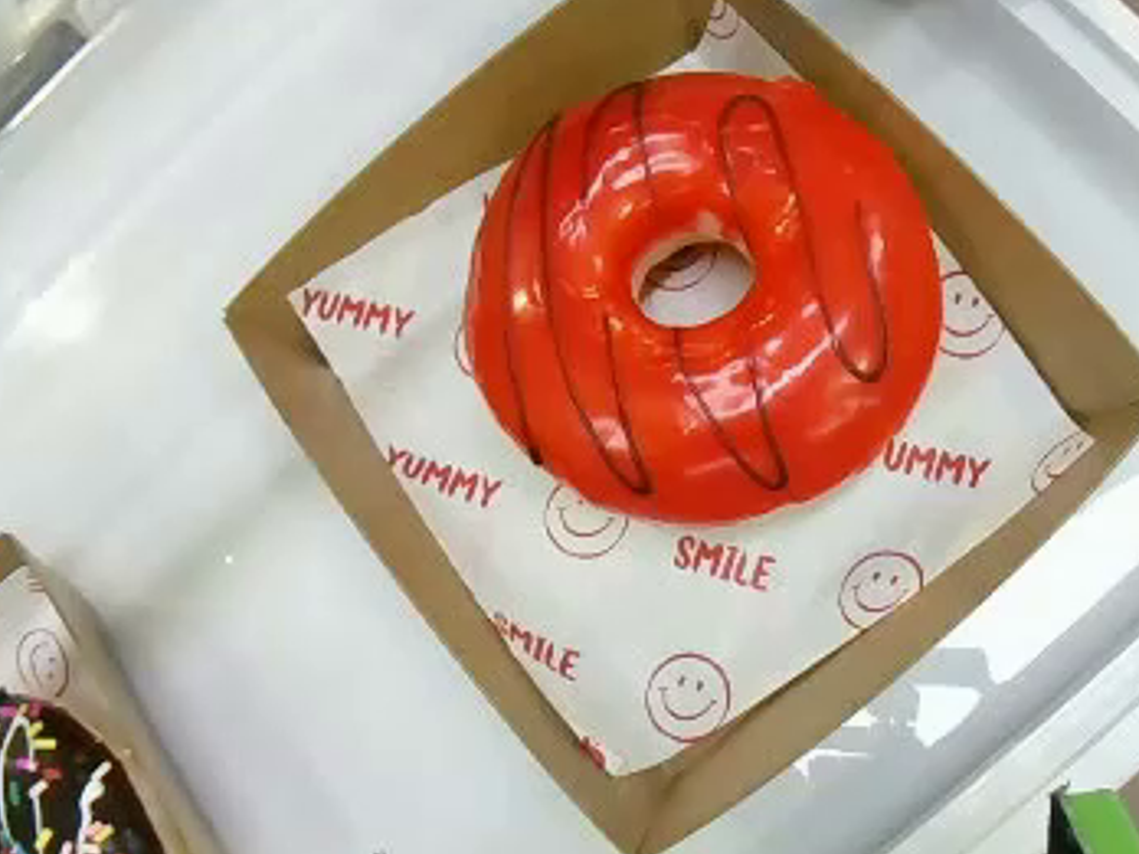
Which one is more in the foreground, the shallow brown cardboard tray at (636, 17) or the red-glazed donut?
The red-glazed donut
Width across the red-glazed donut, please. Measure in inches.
Roughly 3.6 inches
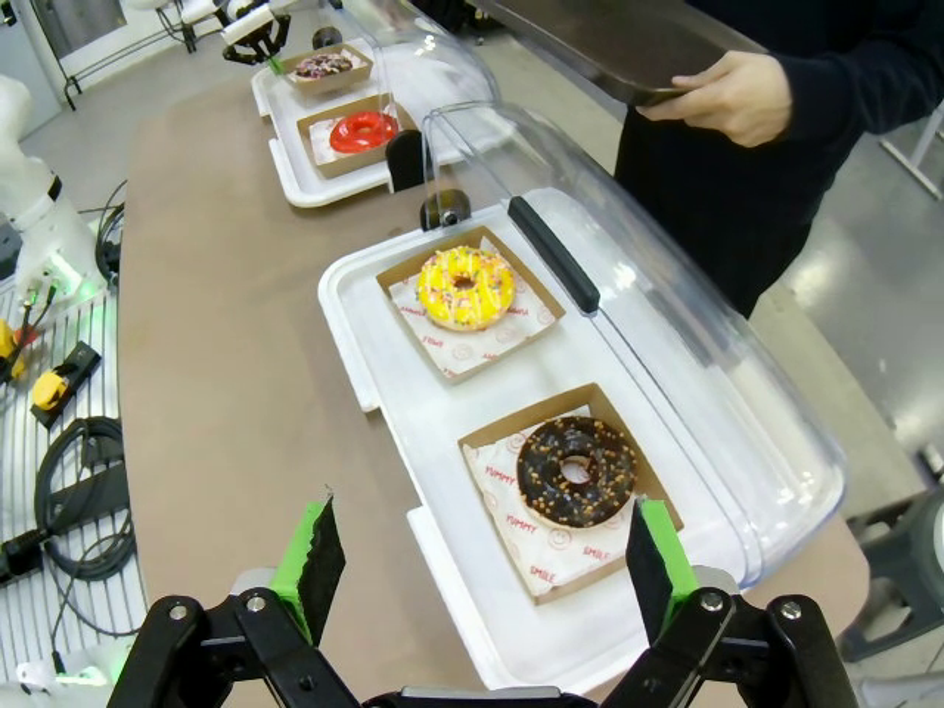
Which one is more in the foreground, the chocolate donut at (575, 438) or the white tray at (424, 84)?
The chocolate donut
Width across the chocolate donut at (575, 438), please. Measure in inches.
Roughly 3.6 inches
